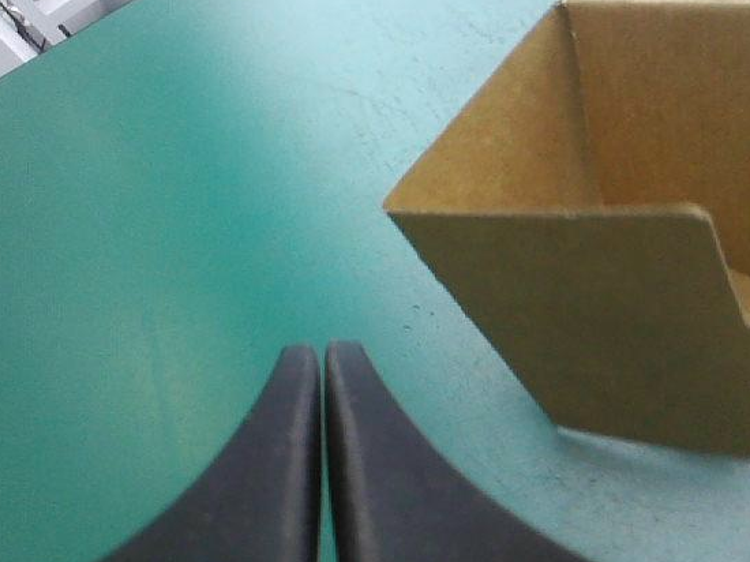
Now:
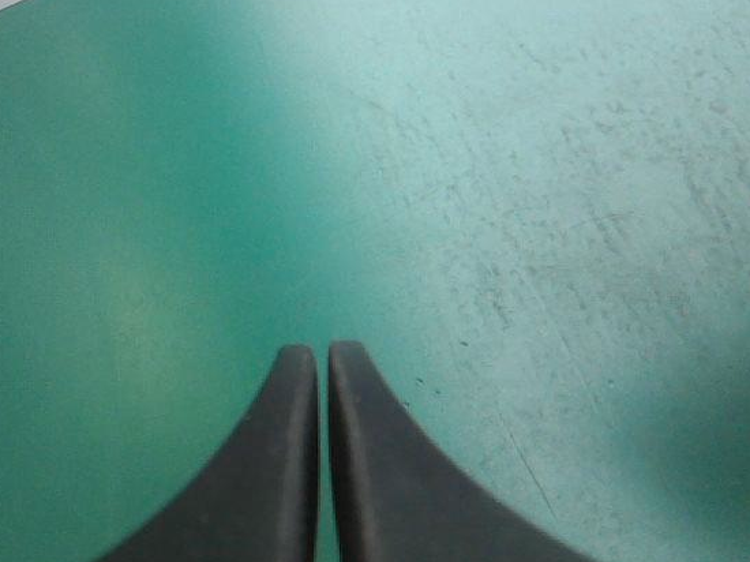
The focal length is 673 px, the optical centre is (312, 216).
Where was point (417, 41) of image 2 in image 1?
[382, 35]
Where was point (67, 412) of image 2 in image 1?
[117, 385]
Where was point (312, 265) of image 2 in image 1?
[314, 231]
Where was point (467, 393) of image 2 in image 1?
[456, 311]
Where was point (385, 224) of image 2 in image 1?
[372, 187]
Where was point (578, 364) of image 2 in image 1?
hidden
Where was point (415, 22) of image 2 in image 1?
[378, 21]
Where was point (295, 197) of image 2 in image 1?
[292, 178]
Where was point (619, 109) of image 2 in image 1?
hidden
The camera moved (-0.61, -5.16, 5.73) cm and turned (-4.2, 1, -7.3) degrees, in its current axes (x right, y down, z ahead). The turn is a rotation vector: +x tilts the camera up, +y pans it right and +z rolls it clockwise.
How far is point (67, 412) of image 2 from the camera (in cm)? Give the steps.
Same point in image 1: (117, 385)
Lens distortion: small
Without the rotation = (117, 385) rotated by (4.2, -1, 7.3) degrees = (90, 308)
Shift in y = 308 − 412 = -104 px
Pixels from centre = 308 − 216 = 92 px
Depth = (focal length × move down − pixels from centre × move ahead) / shift = (673 × (-5.16) − 92 × 5.73) / (-104) = (-3472.68 − 527.16) / (-104) = -3999.84 / (-104) = 38.5 cm
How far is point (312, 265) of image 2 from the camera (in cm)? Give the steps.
Same point in image 1: (314, 231)
Lens distortion: small
Without the rotation = (314, 231) rotated by (4.2, -1, 7.3) degrees = (303, 181)
Shift in y = 181 − 265 = -84 px
Pixels from centre = 181 − 216 = -35 px
Depth = (focal length × move down − pixels from centre × move ahead) / shift = (673 × (-5.16) − (-35) × 5.73) / (-84) = (-3472.68 − (-200.55)) / (-84) = -3272.13 / (-84) = 39.0 cm
